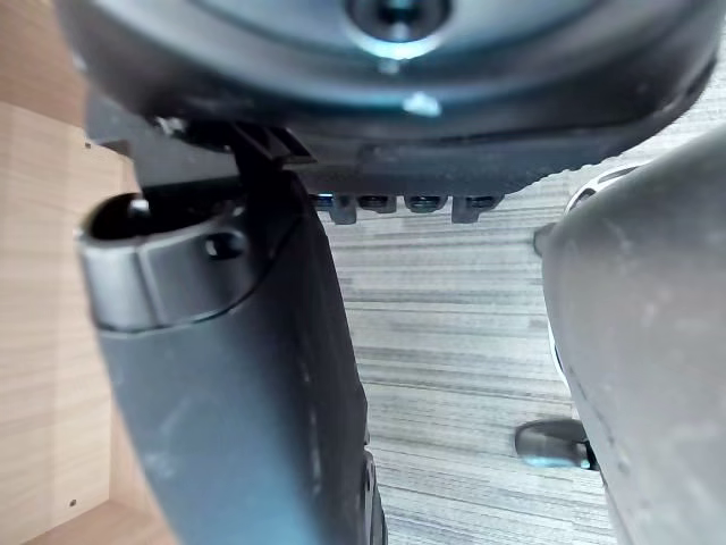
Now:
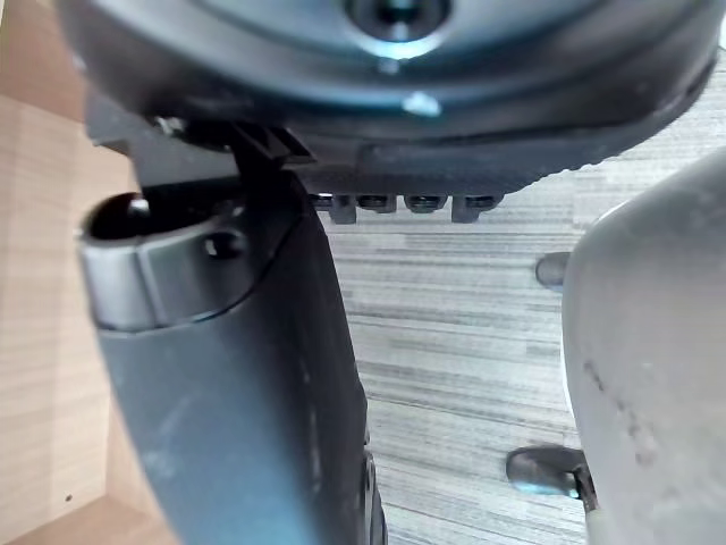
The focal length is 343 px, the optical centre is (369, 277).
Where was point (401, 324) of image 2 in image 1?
[402, 307]
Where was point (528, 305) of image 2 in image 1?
[528, 280]
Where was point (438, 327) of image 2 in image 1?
[439, 308]
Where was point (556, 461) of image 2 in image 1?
[565, 433]
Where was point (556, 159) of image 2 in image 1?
on the gripper
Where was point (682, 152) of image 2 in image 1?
hidden
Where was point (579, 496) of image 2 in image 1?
[590, 466]
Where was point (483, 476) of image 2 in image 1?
[492, 453]
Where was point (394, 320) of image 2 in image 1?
[395, 304]
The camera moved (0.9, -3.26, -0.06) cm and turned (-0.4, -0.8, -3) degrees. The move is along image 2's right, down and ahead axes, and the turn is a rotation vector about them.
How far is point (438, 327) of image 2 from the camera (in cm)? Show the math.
Match in image 1: (439, 308)
Lens distortion: small
With the camera's turn undone = (439, 308) rotated by (0.4, 0.8, 3) degrees = (442, 309)
Disparity in y = 309 − 327 = -18 px
Pixels from centre = 309 − 277 = 32 px
Depth = (focal length × move down − pixels from centre × move ahead) ÷ disparity = (343 × (-3.26) − 32 × (-0.06)) ÷ (-18) = (-1118.18 − (-1.92)) ÷ (-18) = -1116.26 ÷ (-18) = 62.0 cm
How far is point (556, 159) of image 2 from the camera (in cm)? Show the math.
Match in image 1: it moves with the camera, so can't triangulate
Estimated depth ≈ 6.6 cm
